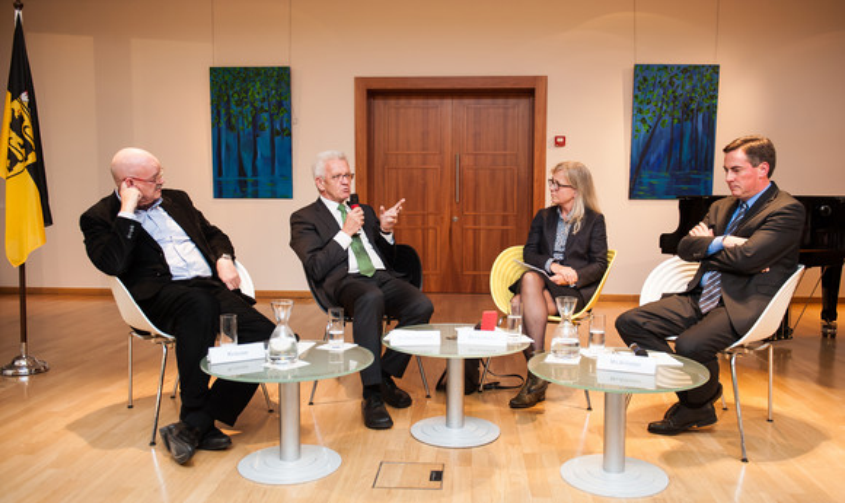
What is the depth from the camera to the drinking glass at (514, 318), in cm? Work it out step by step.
Edges: (513, 298), (514, 334)
Actual size parallel to the image plane ≈ 16.1 cm
Size in the image = √((514 − 513)² + (334 − 298)²) = 36 px
Focal length ≈ 670 px
Depth = focal length × actual size / size in the image = 670 × 16.1 / 36 = 299.6 cm
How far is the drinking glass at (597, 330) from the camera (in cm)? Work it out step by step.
Edges: (597, 313), (595, 352)
Actual size parallel to the image plane ≈ 15.9 cm
Size in the image = √((597 − 595)² + (352 − 313)²) = 39 px
Depth = focal length × actual size / size in the image = 670 × 15.9 / 39 = 273.2 cm
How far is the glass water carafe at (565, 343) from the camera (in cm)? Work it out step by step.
Edges: (565, 319), (565, 362)
Actual size parallel to the image plane ≈ 17.0 cm
Size in the image = 362 − 319 = 43 px
Depth = focal length × actual size / size in the image = 670 × 17.0 / 43 = 264.9 cm
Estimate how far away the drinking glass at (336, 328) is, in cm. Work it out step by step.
Edges: (335, 307), (335, 349)
Actual size parallel to the image plane ≈ 17.4 cm
Size in the image = 349 − 307 = 42 px
Depth = focal length × actual size / size in the image = 670 × 17.4 / 42 = 277.6 cm
